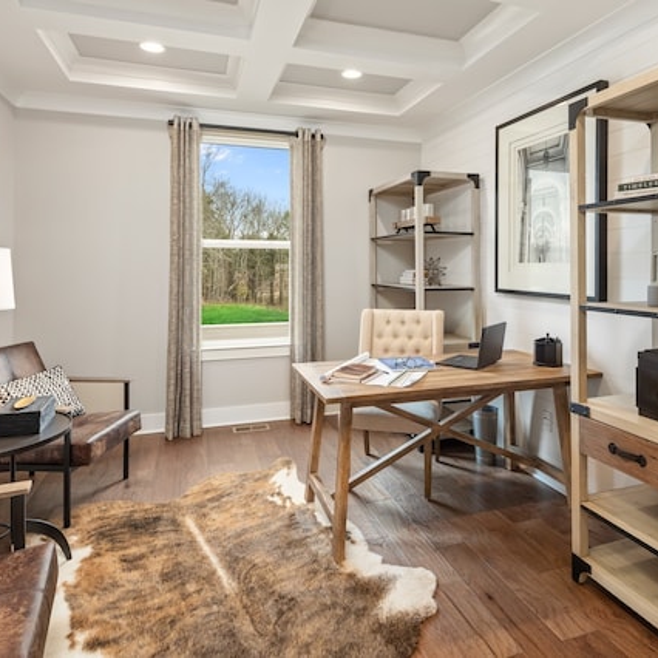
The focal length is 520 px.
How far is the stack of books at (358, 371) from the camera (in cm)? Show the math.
Edges: (335, 371), (379, 371)
Real span ≈ 22.1 cm
Span in the image = 379 - 335 = 44 px
Distance from the camera = focal length * real span / span in the image = 520 * 22.1 / 44 = 261.2 cm
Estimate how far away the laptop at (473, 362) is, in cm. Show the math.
Edges: (447, 366), (506, 322)
Real span ≈ 40.2 cm
Span in the image = sqrt((506 - 447)^2 + (366 - 322)^2) = 74 px
Distance from the camera = focal length * real span / span in the image = 520 * 40.2 / 74 = 282.5 cm
